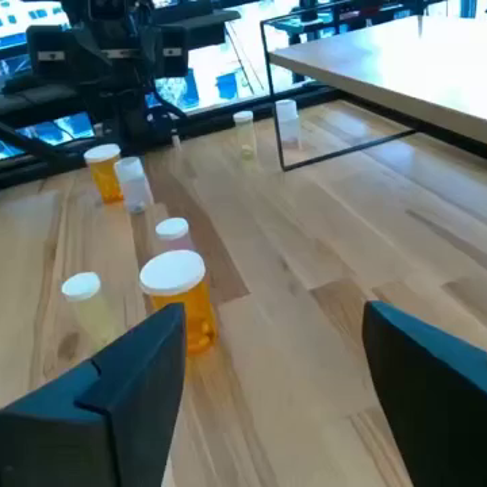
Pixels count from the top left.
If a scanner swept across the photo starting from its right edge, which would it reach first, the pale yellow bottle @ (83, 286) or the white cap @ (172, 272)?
The white cap.
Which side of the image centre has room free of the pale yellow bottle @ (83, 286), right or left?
Right.
